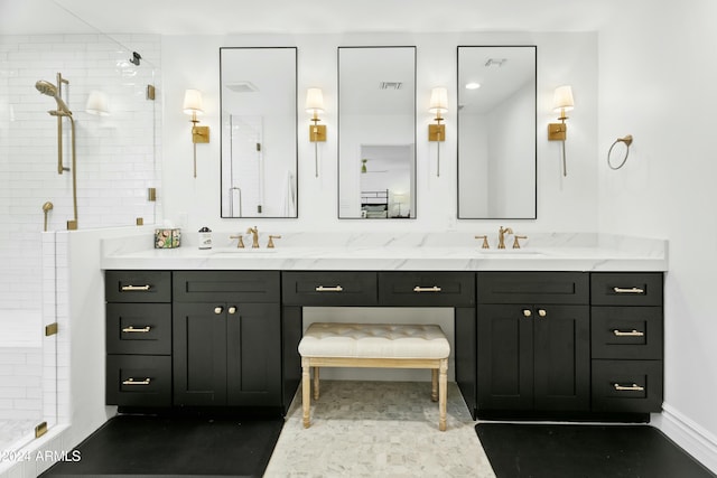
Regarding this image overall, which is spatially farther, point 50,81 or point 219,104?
point 219,104

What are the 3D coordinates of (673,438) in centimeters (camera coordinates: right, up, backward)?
(156, -99, -201)

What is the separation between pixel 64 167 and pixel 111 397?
4.34 feet

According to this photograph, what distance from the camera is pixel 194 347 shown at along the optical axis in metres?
2.18

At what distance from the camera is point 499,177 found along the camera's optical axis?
2.75m

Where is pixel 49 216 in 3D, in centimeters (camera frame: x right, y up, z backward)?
(-168, 12, -221)

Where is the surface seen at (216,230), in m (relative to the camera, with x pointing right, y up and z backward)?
(-0.99, 0.06, -2.84)

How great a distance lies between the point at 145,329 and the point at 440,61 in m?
2.47

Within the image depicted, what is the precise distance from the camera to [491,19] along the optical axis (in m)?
2.61

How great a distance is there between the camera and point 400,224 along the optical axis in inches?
110

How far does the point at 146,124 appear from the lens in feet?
9.09

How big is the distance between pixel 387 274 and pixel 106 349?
61.4 inches

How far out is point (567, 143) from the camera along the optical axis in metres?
2.75

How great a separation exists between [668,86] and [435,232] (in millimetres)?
1458

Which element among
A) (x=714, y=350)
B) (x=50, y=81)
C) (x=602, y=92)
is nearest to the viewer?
(x=714, y=350)

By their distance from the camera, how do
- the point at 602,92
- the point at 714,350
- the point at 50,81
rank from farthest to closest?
the point at 602,92 > the point at 50,81 > the point at 714,350

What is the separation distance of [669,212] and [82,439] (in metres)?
3.15

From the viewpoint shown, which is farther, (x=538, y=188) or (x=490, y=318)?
(x=538, y=188)

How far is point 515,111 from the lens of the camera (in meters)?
2.74

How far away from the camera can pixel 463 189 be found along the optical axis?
2.77 metres

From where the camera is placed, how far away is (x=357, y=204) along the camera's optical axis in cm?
280

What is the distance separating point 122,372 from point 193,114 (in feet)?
5.50

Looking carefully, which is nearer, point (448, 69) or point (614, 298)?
point (614, 298)
